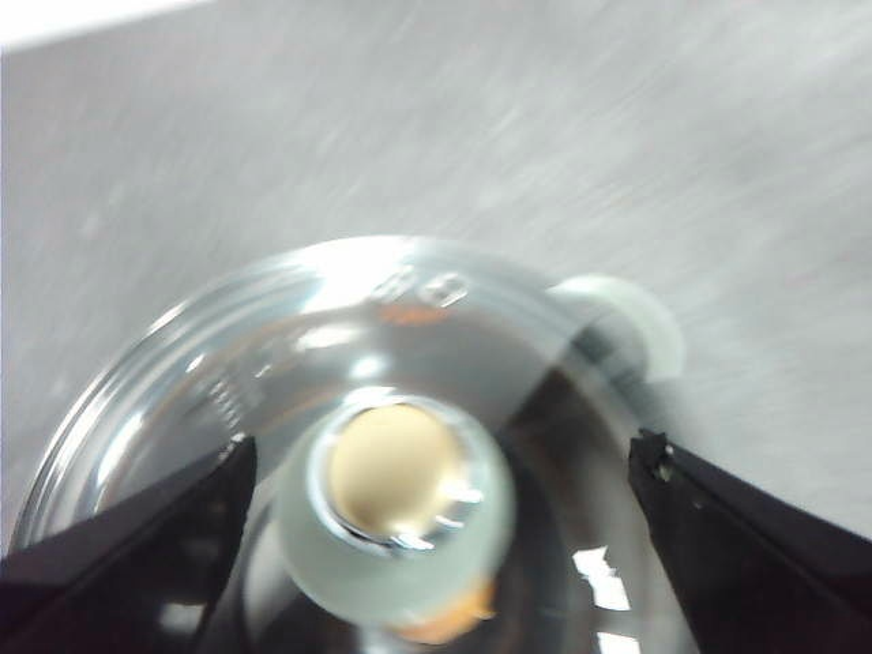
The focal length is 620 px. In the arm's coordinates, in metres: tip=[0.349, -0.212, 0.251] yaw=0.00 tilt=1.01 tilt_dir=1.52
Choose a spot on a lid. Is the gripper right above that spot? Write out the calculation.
Lid: pixel (341, 348)
Spot straight below the gripper: (431, 532)
Error right in the image ≈ -0.041 m
Error up in the image ≈ 0.112 m
Image right, in the arm's axes = (cos(yaw), sin(yaw)) = (cos(0.00), sin(0.00)) = (1.000, 0.000)
Image up, in the arm's axes = (-sin(yaw), cos(yaw)) = (0.000, 1.000)
Move = error right × image right + error up × image up = -0.041 × (1.000, 0.000) + 0.112 × (0.000, 1.000) = (-0.041, 0.112) m
Target = tip + move = (0.349, -0.212) + (-0.041, 0.112) = (0.308, -0.100) m
Distance to move = √((-0.041)² + 0.112²) = 0.119 m
Lined up (within 0.02 m)? 0.119 ≥ 0.02, so no
